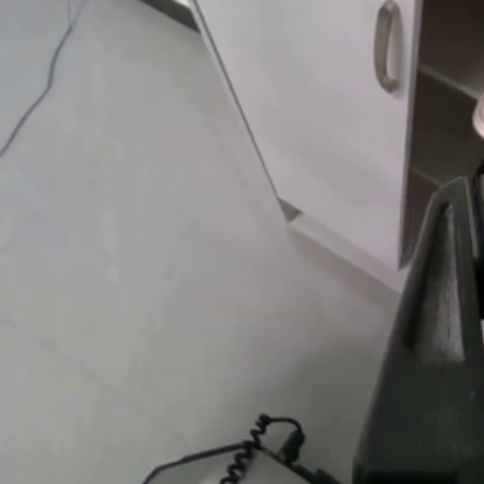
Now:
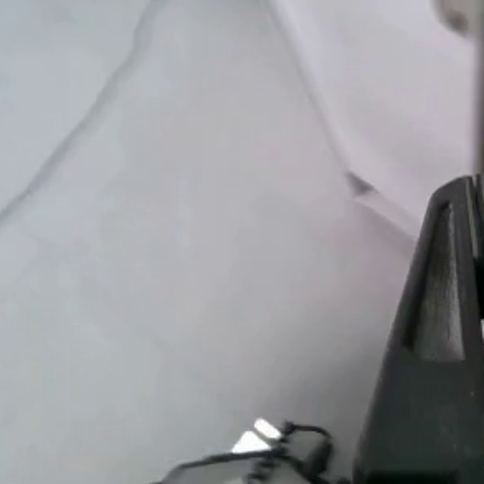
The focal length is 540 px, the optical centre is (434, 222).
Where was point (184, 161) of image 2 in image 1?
[110, 192]
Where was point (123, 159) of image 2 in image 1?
[42, 192]
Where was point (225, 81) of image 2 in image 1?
[149, 114]
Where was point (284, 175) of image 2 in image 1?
[216, 203]
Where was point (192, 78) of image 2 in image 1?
[114, 111]
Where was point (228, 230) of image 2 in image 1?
[161, 258]
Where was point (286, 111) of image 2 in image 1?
[214, 142]
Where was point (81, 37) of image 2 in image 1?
out of view
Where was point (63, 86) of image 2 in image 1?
out of view
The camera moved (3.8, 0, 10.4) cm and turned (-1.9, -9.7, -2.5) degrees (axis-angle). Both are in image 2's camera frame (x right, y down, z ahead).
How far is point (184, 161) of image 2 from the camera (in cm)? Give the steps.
In image 1: (110, 192)
Lens distortion: small
With the camera's turn undone = (110, 192) rotated by (1.9, 9.7, 2.5) degrees = (225, 166)
Shift in x = 225 - 184 = 41 px
Pixels from centre = 225 - 434 = -209 px
Depth = (focal length · move right - pixels from centre · move ahead) / shift = (540 · 3.8 - (-209) · 10.4) / 41 = (2052 - (-2173.6)) / 41 = 4225.6 / 41 = 103.1 cm
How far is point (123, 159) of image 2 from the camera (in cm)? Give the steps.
In image 1: (42, 192)
Lens distortion: small
With the camera's turn undone = (42, 192) rotated by (1.9, 9.7, 2.5) degrees = (168, 164)
Shift in x = 168 - 123 = 45 px
Pixels from centre = 168 - 434 = -266 px
Depth = (focal length · move right - pixels from centre · move ahead) / shift = (540 · 3.8 - (-266) · 10.4) / 45 = (2052 - (-2766.4)) / 45 = 4818.4 / 45 = 107.1 cm
